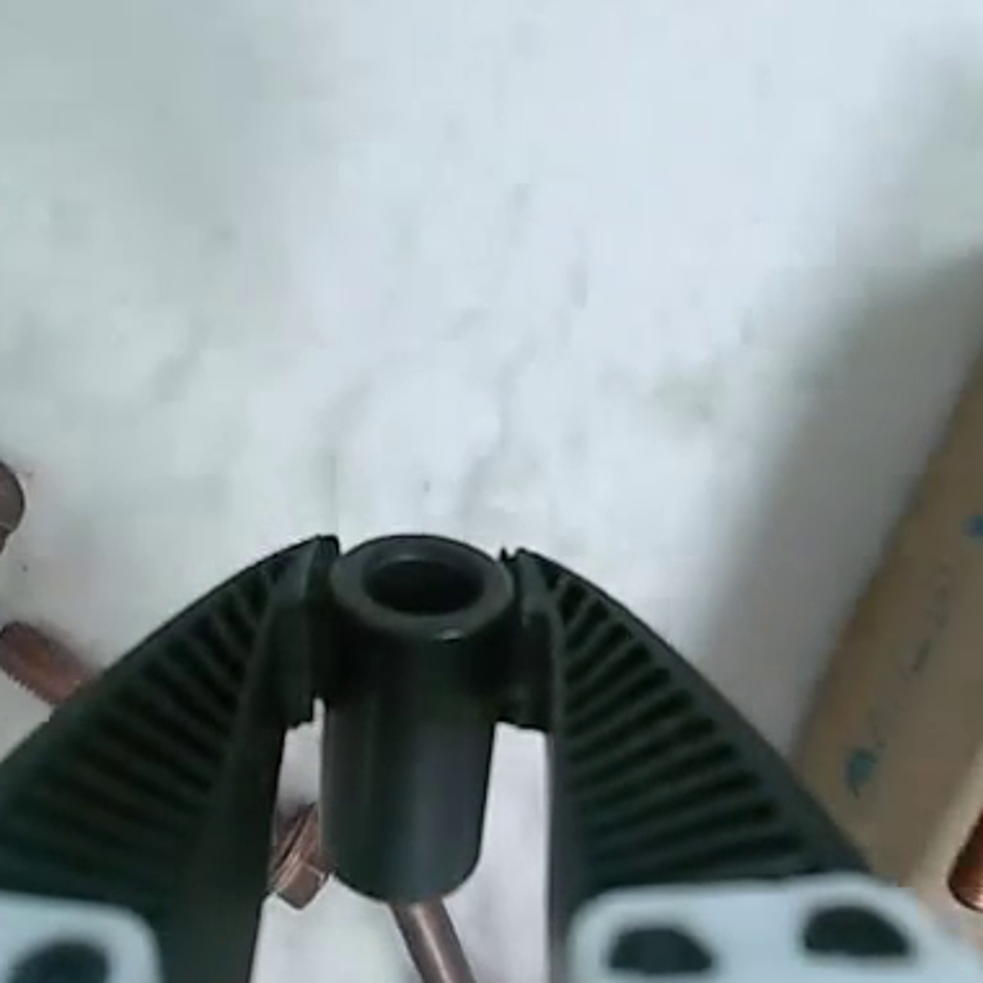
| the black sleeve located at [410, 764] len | 4.1 centimeters. |
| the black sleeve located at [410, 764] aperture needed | 1.8 centimeters. |
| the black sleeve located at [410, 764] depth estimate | 12.2 centimeters. |
